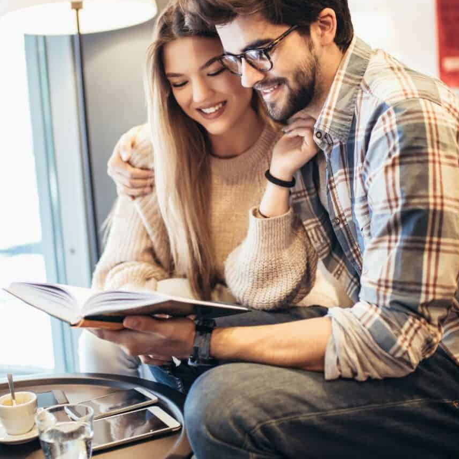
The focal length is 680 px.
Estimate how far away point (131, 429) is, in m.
1.172
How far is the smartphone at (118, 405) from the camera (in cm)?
129.1
